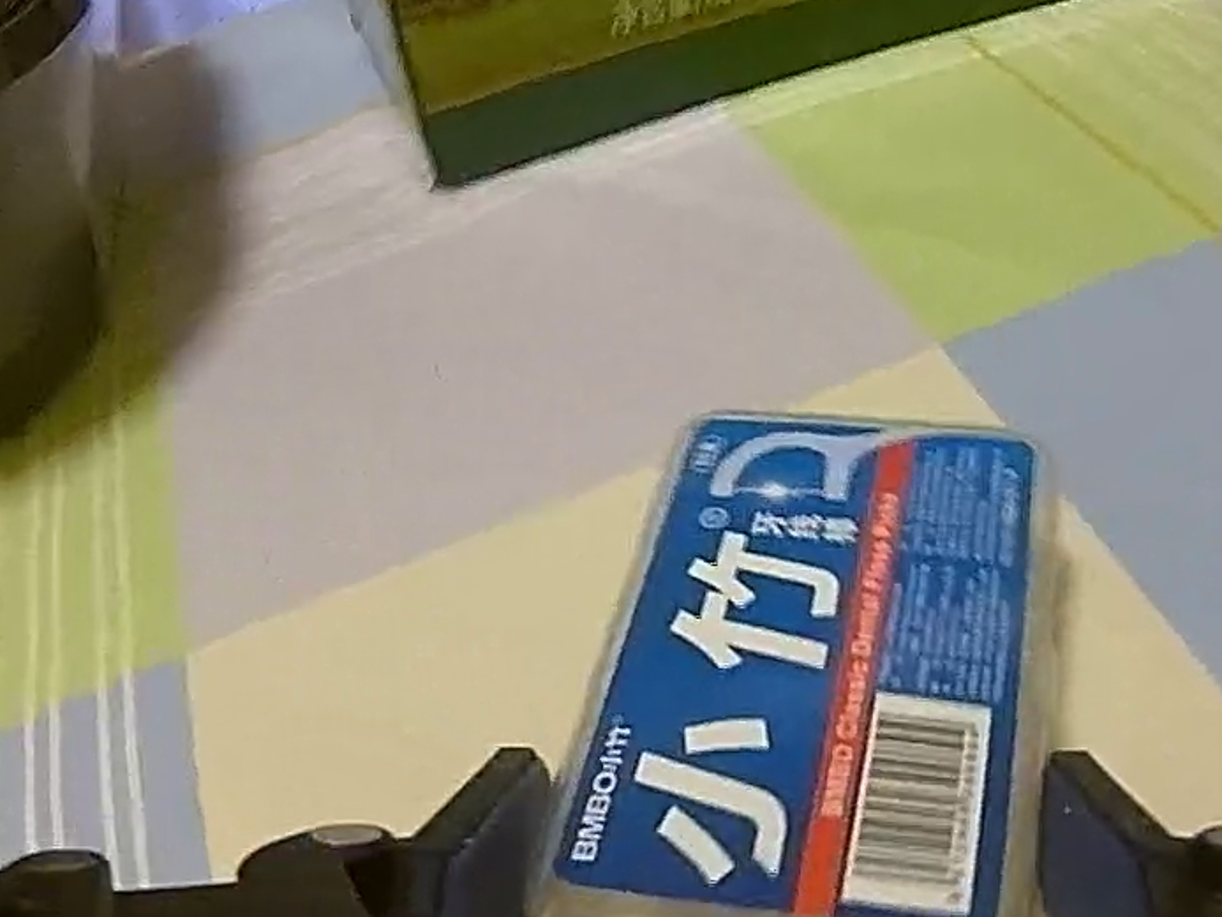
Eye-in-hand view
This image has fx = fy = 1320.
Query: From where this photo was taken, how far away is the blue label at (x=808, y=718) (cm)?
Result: 14.3 cm or so.
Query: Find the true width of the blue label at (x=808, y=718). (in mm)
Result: I'd say 46 mm.
